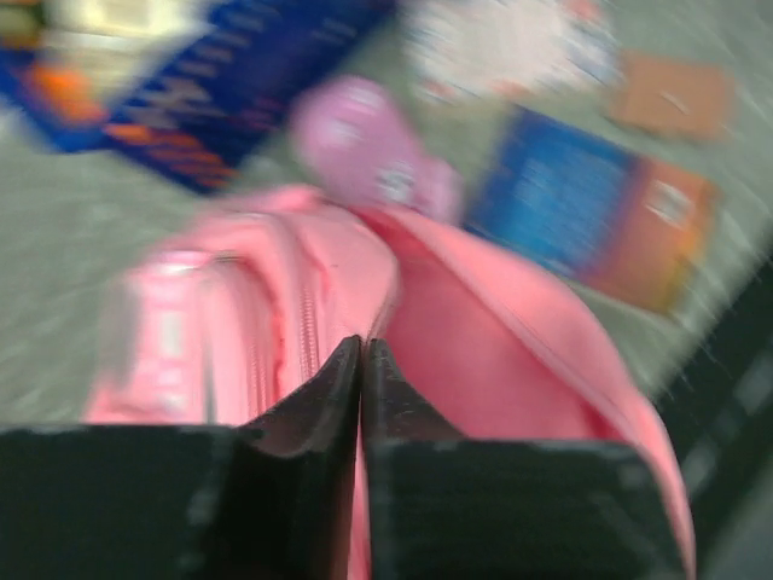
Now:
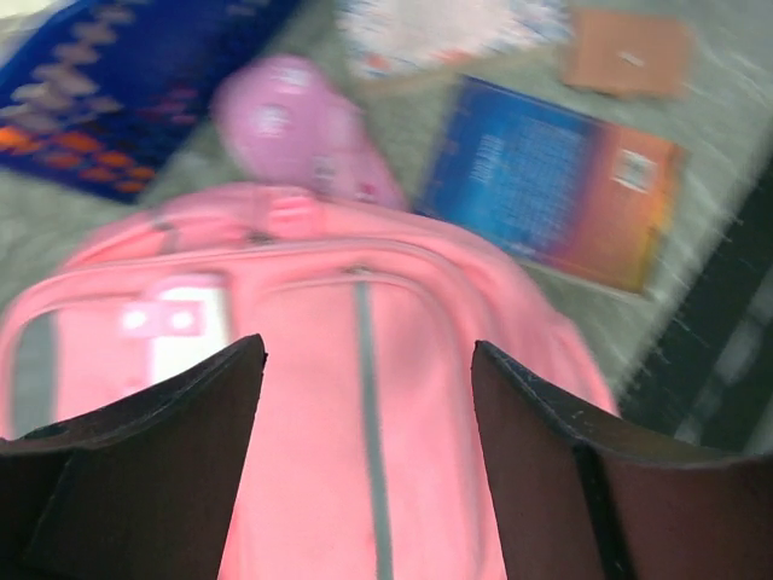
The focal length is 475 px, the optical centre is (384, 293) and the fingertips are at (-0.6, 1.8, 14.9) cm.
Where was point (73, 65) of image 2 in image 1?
[197, 79]
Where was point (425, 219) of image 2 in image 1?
[475, 237]
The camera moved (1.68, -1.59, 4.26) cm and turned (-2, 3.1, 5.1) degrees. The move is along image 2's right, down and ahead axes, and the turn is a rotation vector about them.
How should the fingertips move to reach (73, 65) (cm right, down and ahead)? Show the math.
Match in image 1: (197, 79)
Lens distortion: small
Corrected for the turn = (197, 79) rotated by (2, -3.1, -5.1) degrees = (143, 73)
Parallax in x = 143 − 73 = 70 px
Pixels from centre = 143 − 384 = -241 px
Depth = (focal length × move right − pixels from centre × move ahead) ÷ parallax = (475 × 1.68 − (-241) × 4.26) ÷ 70 = (798 − (-1026.66)) ÷ 70 = 1824.66 ÷ 70 = 26.1 cm
Right of the camera ≈ -17.4 cm
Down from the camera ≈ -12.7 cm
From the fingertips = (right, down, depth) − fingertips = (-17.4, -12.7, 26.1) − (-0.6, 1.8, 14.9) = (-16.8, -14.5, 11.2) cm
Is that point where the fingertips would close? no
